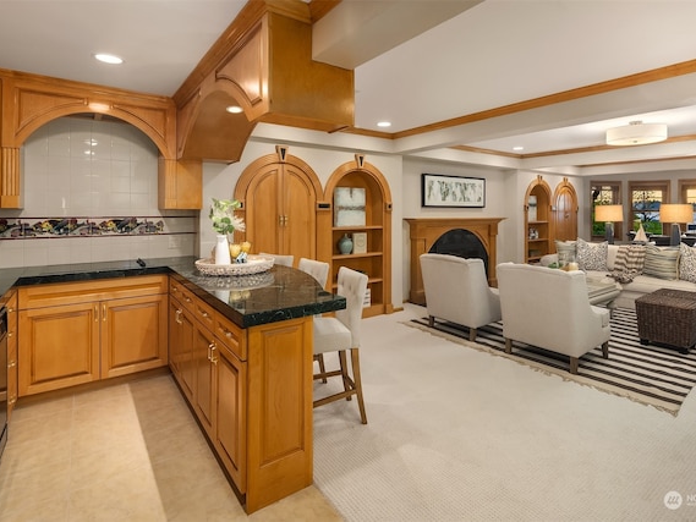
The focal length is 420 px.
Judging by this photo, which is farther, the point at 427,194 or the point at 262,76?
the point at 427,194

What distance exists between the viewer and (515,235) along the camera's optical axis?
7763 millimetres

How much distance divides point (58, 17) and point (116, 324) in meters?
2.08

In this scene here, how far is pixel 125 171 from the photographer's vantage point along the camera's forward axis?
13.1 feet

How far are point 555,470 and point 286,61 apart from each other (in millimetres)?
2567

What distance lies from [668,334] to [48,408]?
5.36 meters

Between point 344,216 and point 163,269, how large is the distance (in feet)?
8.79

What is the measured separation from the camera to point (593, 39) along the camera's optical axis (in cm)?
261

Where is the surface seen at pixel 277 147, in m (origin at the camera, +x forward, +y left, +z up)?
(4.74, 0.79, 1.28)

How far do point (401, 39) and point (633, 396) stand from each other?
2.98 metres

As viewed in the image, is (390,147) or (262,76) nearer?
(262,76)

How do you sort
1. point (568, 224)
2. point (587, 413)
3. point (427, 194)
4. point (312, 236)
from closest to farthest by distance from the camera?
point (587, 413)
point (312, 236)
point (427, 194)
point (568, 224)

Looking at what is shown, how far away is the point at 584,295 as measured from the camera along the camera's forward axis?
340 centimetres

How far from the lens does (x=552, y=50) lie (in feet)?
9.11

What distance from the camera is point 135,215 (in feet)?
13.3

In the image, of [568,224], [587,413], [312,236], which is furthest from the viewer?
[568,224]

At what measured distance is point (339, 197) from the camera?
18.3 ft

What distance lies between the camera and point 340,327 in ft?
9.09

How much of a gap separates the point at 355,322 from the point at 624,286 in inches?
190

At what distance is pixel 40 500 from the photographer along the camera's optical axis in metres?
2.09

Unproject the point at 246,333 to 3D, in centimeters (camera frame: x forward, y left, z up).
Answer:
(190, 45, -32)

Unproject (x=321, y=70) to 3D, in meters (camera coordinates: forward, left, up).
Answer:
(2.29, 0.14, 1.04)
